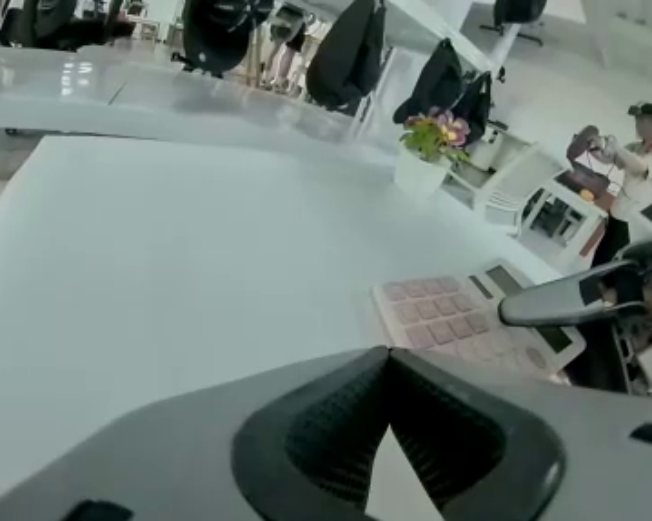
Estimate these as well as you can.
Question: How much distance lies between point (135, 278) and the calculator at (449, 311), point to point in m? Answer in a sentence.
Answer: The vector from point (135, 278) to the calculator at (449, 311) has a length of 0.229m.

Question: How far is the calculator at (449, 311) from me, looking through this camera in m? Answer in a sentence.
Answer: The calculator at (449, 311) has a depth from the camera of 0.210m.

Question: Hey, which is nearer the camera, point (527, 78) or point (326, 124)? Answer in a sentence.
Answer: Of point (527, 78) and point (326, 124), nearest the camera position is point (326, 124).

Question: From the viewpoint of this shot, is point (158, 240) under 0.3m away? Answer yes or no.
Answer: Yes

